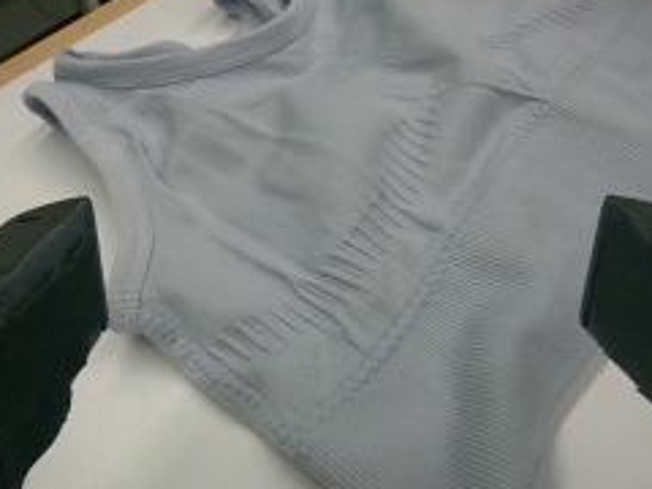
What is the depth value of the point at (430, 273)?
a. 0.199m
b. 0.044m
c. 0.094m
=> a
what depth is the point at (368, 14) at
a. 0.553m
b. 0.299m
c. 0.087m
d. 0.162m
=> b
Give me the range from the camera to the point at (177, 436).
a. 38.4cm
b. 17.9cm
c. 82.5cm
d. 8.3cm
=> b
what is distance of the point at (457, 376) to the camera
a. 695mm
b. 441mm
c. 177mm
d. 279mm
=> c
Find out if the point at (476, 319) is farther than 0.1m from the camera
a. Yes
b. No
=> a
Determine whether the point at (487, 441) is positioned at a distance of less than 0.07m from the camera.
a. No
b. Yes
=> a
